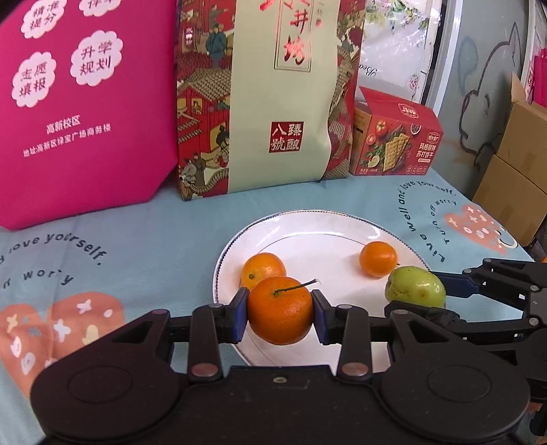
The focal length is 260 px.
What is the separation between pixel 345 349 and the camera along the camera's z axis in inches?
2.70

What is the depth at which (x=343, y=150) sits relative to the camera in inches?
13.79

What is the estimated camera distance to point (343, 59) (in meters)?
0.268

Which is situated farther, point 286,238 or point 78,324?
point 286,238

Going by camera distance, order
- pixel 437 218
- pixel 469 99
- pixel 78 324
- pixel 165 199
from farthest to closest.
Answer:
pixel 469 99 > pixel 437 218 > pixel 165 199 > pixel 78 324

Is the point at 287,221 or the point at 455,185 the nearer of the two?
the point at 287,221

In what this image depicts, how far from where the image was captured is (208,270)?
0.224 meters

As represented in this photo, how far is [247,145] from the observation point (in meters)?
0.280

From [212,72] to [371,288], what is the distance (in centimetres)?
26.7

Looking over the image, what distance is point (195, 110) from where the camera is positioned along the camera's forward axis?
23.6 cm

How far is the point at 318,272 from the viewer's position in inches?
9.36

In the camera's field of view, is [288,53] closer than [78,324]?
No

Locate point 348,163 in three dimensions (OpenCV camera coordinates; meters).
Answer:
(0.107, -0.111, 0.377)

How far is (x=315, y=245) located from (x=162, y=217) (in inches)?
6.91

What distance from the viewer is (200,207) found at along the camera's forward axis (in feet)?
0.983

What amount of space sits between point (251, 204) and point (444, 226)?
0.987ft

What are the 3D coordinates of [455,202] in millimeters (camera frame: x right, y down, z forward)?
(351, -65, 418)

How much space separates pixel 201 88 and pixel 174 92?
0.113 ft

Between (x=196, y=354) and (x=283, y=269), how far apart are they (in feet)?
0.458

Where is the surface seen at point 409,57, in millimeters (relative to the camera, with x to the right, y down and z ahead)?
(316, -434, 452)

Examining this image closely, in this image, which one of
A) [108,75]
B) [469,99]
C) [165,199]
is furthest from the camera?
[469,99]

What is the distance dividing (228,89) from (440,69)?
2.117 ft

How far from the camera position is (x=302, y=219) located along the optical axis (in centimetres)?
27.1
